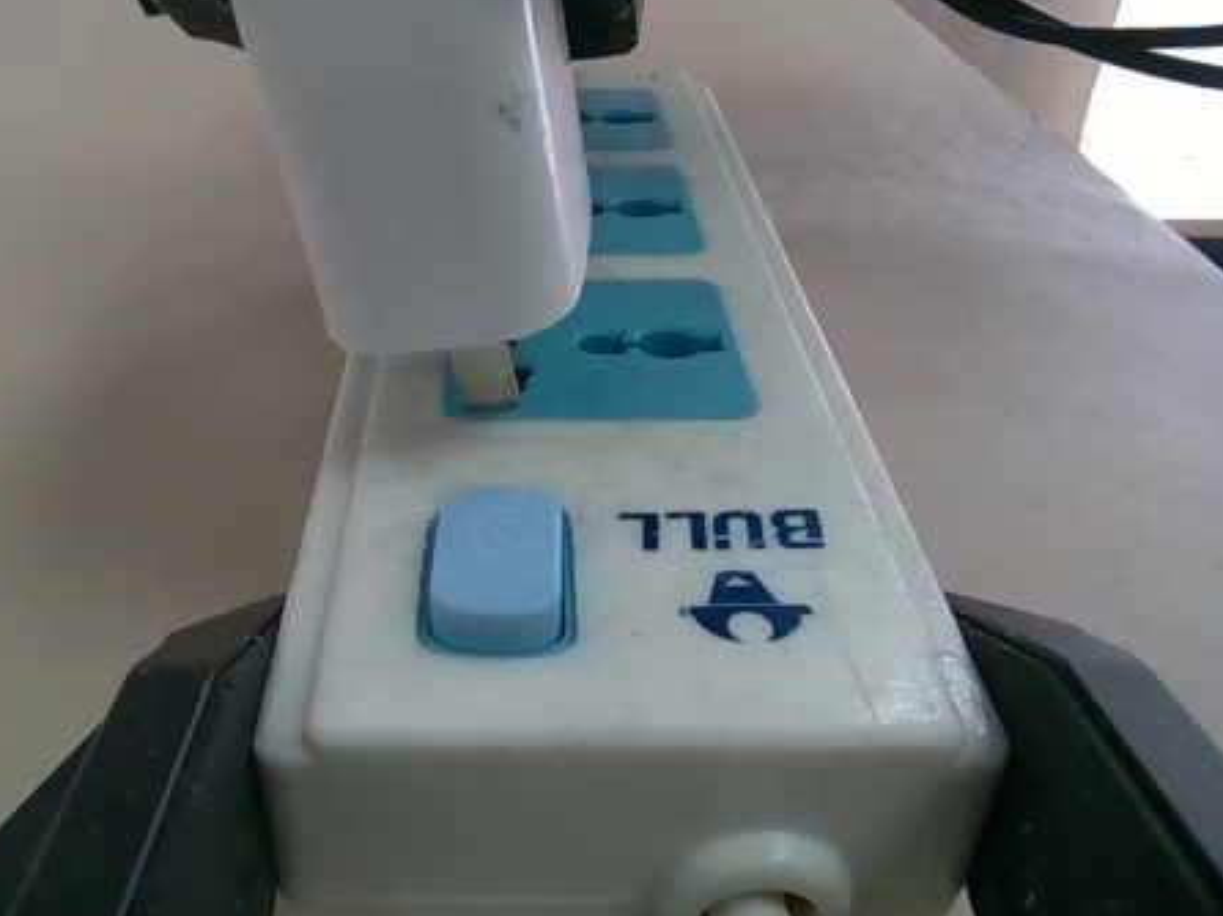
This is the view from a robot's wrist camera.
<question>For a 30 millimeters opening, is the switch narrow enough? True or false?</question>
<answer>true</answer>
<question>How far off is the charger from whoever took this picture? Use millimetres.</question>
<answer>around 86 millimeters</answer>
<question>Out of the switch and the socket, which is closer in?</question>
<answer>the switch</answer>
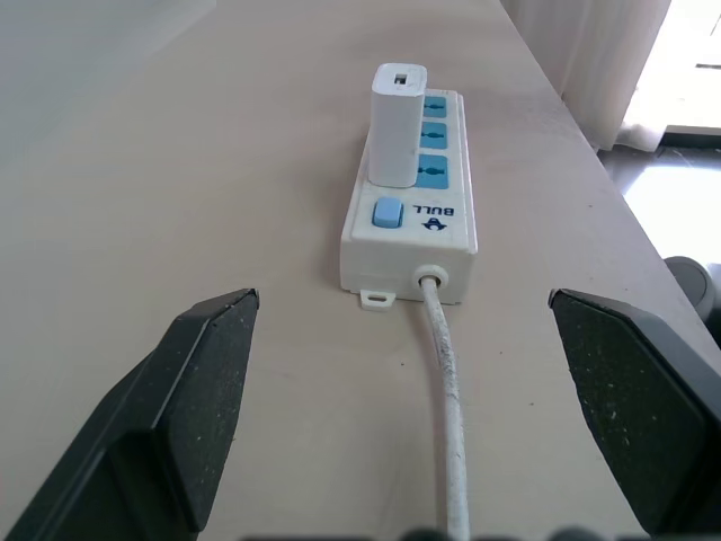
<question>For a 35 millimeters opening, is the charger narrow enough? True or false?</question>
<answer>true</answer>
<question>How far off is the blue switch button from whoever took this picture? Use millimetres.</question>
<answer>around 188 millimeters</answer>
